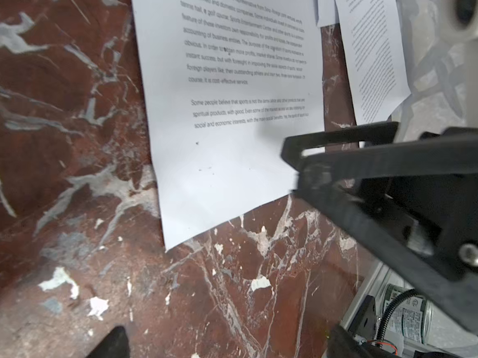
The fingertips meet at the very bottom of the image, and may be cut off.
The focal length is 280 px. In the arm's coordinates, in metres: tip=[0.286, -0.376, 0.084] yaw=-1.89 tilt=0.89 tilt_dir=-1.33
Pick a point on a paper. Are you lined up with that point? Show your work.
Paper: at (230, 49)
Where the gripper would land if it went straight down: (123, 285)
Offset right in the picture ~ 0.075 m
Offset up in the picture ~ 0.132 m
Picture right, in the arm's axes = (cos(yaw), sin(yaw)) = (cos(-1.89), sin(-1.89)) = (-0.314, -0.949)
Picture up, in the arm's axes = (-sin(yaw), cos(yaw)) = (0.949, -0.314)
Move = offset right * picture right + offset up * picture up = 0.075 * (-0.314, -0.949) + 0.132 * (0.949, -0.314) = (0.102, -0.113) m
Goal = tip + move = (0.286, -0.376) + (0.102, -0.113) = (0.388, -0.489) m
Distance to move = sqrt(0.102**2 + (-0.113)**2) = 0.152 m
Lined up (within 0.02 m)? 0.152 >= 0.02, so no
